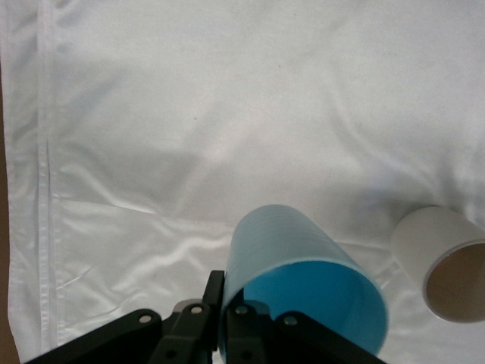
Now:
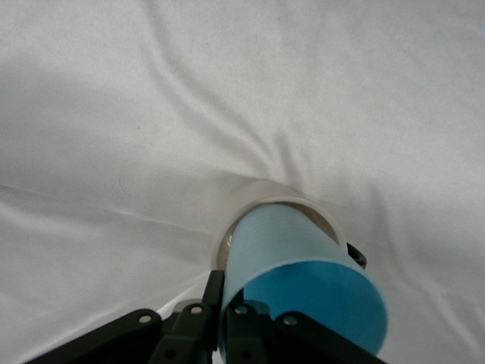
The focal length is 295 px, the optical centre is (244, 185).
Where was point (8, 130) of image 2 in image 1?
[240, 187]
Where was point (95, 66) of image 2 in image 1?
[300, 136]
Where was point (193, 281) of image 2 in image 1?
hidden
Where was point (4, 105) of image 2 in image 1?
[238, 171]
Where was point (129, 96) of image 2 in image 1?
[324, 154]
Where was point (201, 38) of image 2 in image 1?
[381, 103]
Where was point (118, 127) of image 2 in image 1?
[315, 177]
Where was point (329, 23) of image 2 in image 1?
out of view
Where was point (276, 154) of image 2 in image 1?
[439, 184]
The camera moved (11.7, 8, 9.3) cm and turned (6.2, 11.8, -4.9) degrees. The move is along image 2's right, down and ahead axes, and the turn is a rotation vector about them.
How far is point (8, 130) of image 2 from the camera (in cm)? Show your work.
In image 1: (240, 187)
Lens distortion: small
With the camera's turn undone = (240, 187) rotated by (-6.2, -11.8, 4.9) degrees = (176, 217)
Shift in x = 176 − 8 = 168 px
Pixels from centre = 176 − 244 = -68 px
Depth = (focal length × move right − pixels from centre × move ahead) / shift = (295 × 11.7 − (-68) × 9.3) / 168 = (3451.5 − (-632.4)) / 168 = 4083.9 / 168 = 24.3 cm
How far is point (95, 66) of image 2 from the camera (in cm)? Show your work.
In image 1: (300, 136)
Lens distortion: small
With the camera's turn undone = (300, 136) rotated by (-6.2, -11.8, 4.9) degrees = (241, 171)
Shift in x = 241 − 95 = 146 px
Pixels from centre = 241 − 244 = -3 px
Depth = (focal length × move right − pixels from centre × move ahead) / shift = (295 × 11.7 − (-3) × 9.3) / 146 = (3451.5 − (-27.9)) / 146 = 3479.4 / 146 = 23.8 cm
